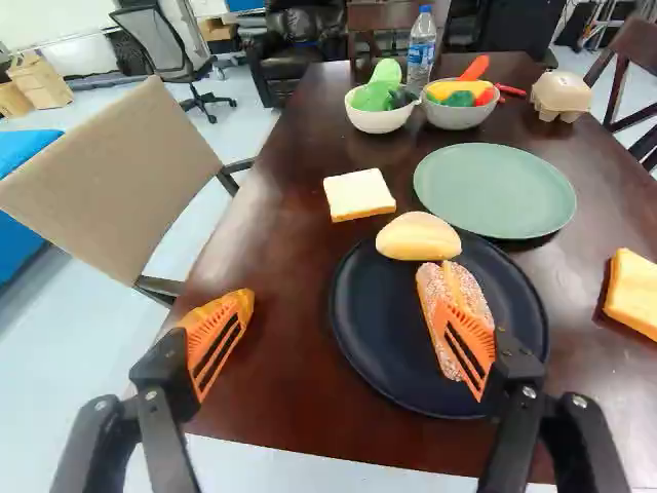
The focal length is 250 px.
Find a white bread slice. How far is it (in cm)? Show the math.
Location: (359, 193)
Edge pixels: (327, 200), (388, 189)
Span in the image = √((388 - 327)² + (200 - 189)²) = 62 px
Real span ≈ 11.0 cm
Depth = focal length · real span / span in the image = 250 · 11.0 / 62 = 44.4 cm
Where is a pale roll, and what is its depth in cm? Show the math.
Location: (417, 236)
Edge pixels: (377, 236), (459, 236)
Span in the image = 459 - 377 = 82 px
Real span ≈ 10.7 cm
Depth = focal length · real span / span in the image = 250 · 10.7 / 82 = 32.6 cm
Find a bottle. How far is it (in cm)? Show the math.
Location: (421, 50)
Edge pixels: (409, 46), (435, 50)
Span in the image = √((435 - 409)² + (50 - 46)²) = 26 px
Real span ≈ 6.2 cm
Depth = focal length · real span / span in the image = 250 · 6.2 / 26 = 59.6 cm
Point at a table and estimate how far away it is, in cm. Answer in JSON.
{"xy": [276, 258], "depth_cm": 39.1}
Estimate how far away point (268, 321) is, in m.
0.33
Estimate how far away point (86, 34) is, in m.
3.14
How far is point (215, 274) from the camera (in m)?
0.38
